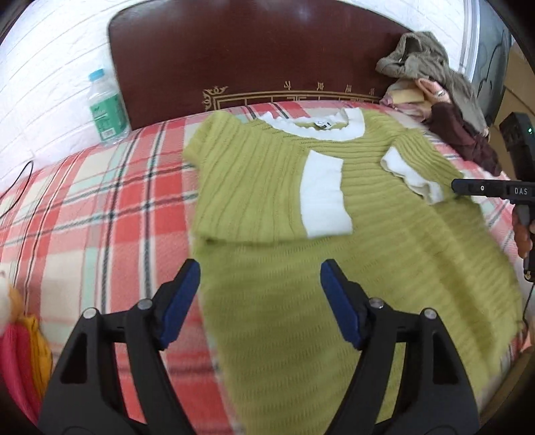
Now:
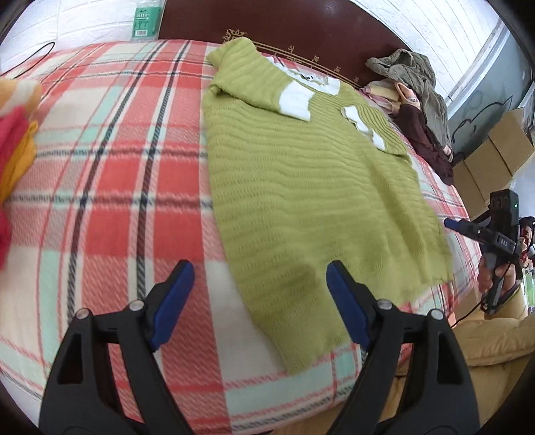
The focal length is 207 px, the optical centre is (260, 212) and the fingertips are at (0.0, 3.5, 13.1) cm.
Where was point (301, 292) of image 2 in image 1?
out of view
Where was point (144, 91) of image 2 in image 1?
[121, 252]
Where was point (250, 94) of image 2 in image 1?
[255, 227]
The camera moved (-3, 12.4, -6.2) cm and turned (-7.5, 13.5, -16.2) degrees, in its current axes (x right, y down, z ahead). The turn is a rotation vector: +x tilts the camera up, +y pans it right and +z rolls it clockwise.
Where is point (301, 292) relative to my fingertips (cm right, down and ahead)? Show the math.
Match in image 1: out of view, so can't triangulate
Depth ~ 12.6 cm
Right of the camera ~ 2.7 cm
Down from the camera ~ 5.2 cm
From the fingertips = (right, down, depth) - fingertips = (2.7, 5.2, 12.6) - (0.0, 3.5, 13.1) = (2.7, 1.7, -0.5) cm
Between the fingers? maybe
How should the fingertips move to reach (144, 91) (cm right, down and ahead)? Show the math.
Match in image 1: (121, 252)
Lens distortion: large, but it has little effect on this depth
Corrected for the turn = (121, 252) rotated by (7.5, -13.5, 16.2) degrees = (33, 174)
Parallax in x = 33 - 144 = -111 px
Pixels from centre = 33 - 260 = -227 px
Depth = (focal length * move right - pixels from centre * move ahead) / parallax = (207 * (-3) - (-227) * (-6.2)) / (-111) = (-621 - 1407.4) / (-111) = -2028.4 / (-111) = 18.3 cm
Right of the camera ~ -13.5 cm
Down from the camera ~ -14.0 cm
From the fingertips = (right, down, depth) - fingertips = (-13.5, -14.0, 18.3) - (0.0, 3.5, 13.1) = (-13.5, -17.5, 5.2) cm
Between the fingers? no
